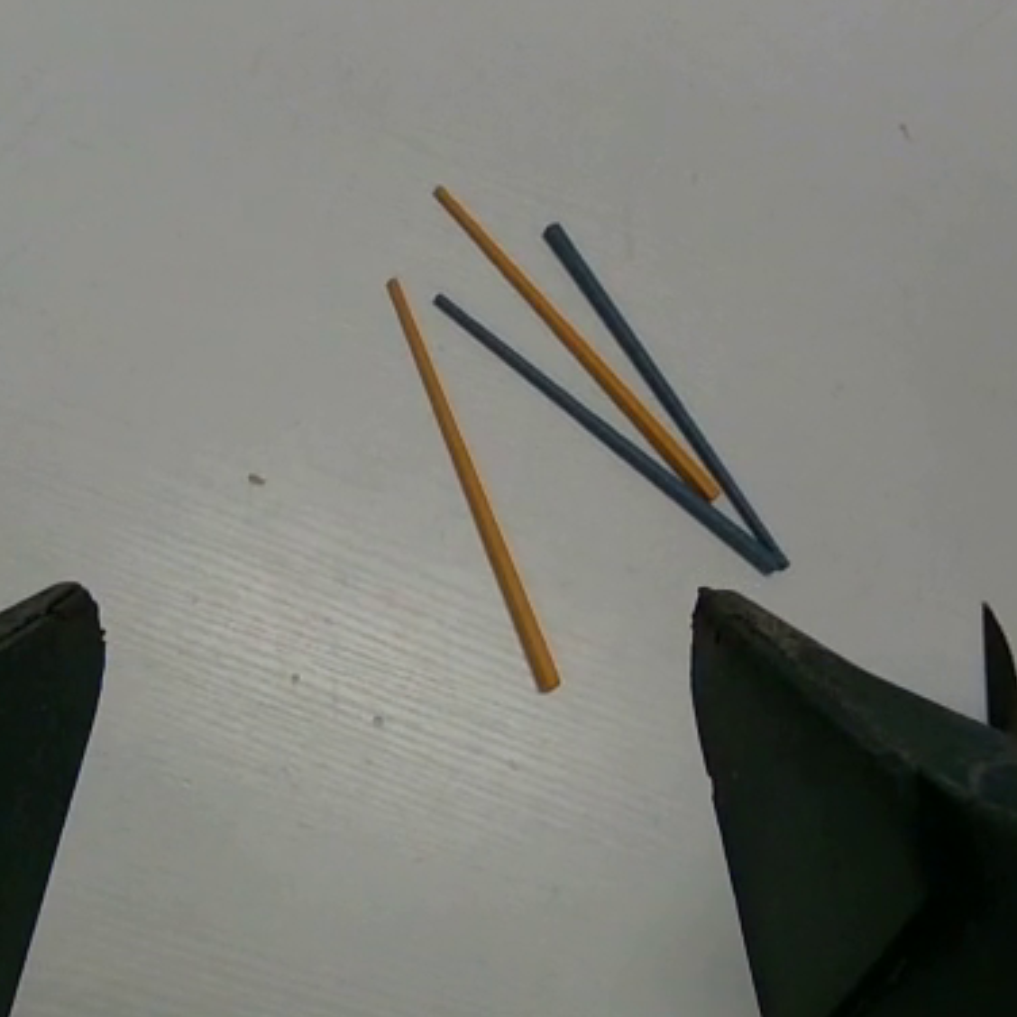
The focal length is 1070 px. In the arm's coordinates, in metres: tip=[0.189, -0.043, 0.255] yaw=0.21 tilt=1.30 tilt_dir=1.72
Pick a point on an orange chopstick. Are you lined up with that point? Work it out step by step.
Orange chopstick: at (493, 542)
Spot straight below the gripper: (245, 813)
Gap right in the picture ≈ 0.090 m
Gap up in the picture ≈ 0.108 m
Picture right, in the arm's axes = (cos(yaw), sin(yaw)) = (cos(0.21), sin(0.21)) = (0.978, 0.208)
Picture up, in the arm's axes = (-sin(yaw), cos(yaw)) = (-0.208, 0.978)
Move = gap right * picture right + gap up * picture up = 0.090 * (0.978, 0.208) + 0.108 * (-0.208, 0.978) = (0.066, 0.124) m
Goal = tip + move = (0.189, -0.043) + (0.066, 0.124) = (0.255, 0.081) m
Length of the move = sqrt(0.066^2 + 0.124^2) = 0.140 m
Lined up (within 0.02 m)? 0.140 >= 0.02, so no
